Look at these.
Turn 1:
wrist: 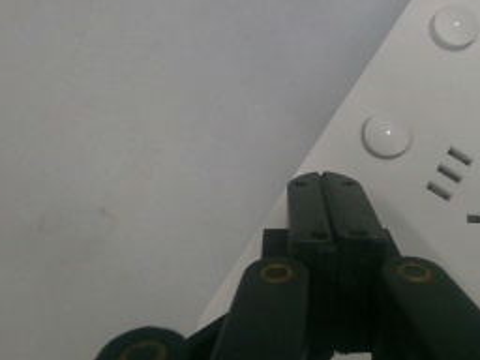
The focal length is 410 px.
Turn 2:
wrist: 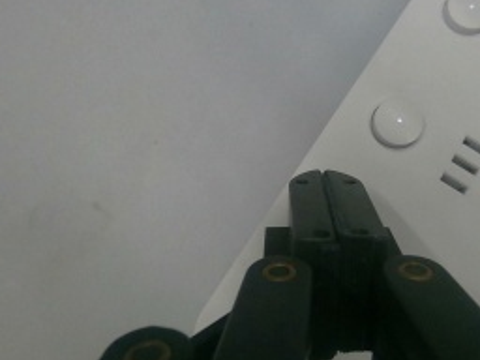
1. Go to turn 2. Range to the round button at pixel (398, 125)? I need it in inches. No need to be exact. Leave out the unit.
5
